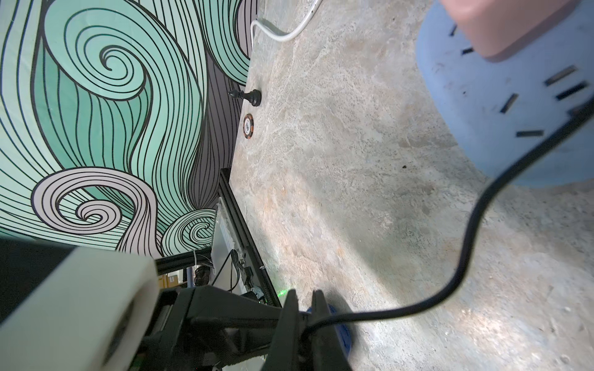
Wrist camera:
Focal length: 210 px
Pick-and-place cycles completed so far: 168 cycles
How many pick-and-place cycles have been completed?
168 pick-and-place cycles have been completed.
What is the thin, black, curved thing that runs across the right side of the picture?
A black cable.
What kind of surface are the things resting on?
They are on a mottled grey and beige surface that looks like stone or concrete.
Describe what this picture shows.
A robot's wrist or gripper camera looks over a mottled grey surface with a light blue slotted object, a pink block on it, a black cable, and a green, white and grey swirl pattern behind.
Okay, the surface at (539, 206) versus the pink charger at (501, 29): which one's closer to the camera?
The pink charger at (501, 29).
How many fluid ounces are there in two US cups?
There are 16 US fluid ounces in two US cups.
